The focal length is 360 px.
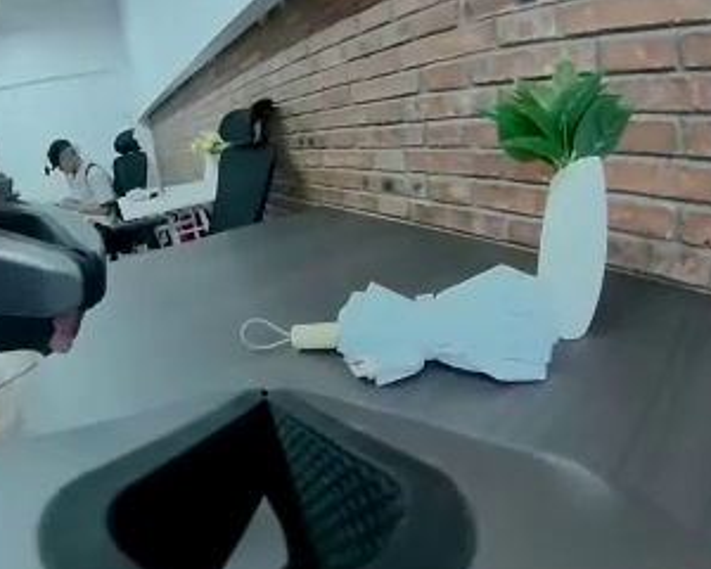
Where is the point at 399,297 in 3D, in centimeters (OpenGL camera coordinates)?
(5.0, -1.5, -42.0)

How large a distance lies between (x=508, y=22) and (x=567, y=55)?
12.2 centimetres

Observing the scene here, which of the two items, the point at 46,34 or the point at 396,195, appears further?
the point at 46,34

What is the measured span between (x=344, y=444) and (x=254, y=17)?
134.0cm

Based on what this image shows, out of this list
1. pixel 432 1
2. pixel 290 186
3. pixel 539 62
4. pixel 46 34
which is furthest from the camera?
pixel 46 34

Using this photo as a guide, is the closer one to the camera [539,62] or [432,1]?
[539,62]

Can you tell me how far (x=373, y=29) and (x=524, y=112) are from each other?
58.1cm

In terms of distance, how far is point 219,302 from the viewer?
1.929ft

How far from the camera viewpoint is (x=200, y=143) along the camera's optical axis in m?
1.538

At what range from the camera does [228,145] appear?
147.9cm

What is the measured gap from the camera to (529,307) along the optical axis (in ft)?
1.165

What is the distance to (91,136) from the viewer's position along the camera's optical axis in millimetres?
3056

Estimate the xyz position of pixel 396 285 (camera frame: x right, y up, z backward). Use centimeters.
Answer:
(6.7, -0.2, -59.4)

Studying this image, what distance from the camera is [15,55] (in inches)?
89.31

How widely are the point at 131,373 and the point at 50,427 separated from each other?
0.405 ft

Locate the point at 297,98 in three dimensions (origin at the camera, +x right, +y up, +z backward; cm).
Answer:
(-17.4, 61.2, -106.6)

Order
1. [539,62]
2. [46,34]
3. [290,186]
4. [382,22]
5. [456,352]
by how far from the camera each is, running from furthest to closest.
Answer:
[46,34]
[290,186]
[382,22]
[539,62]
[456,352]

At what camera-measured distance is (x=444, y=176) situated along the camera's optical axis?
0.758 meters

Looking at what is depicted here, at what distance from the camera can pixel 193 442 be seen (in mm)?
83

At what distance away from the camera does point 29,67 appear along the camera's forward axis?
2419 millimetres

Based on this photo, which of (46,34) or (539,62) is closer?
(539,62)

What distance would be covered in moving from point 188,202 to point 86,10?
11.962 feet

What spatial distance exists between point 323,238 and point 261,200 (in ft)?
1.231
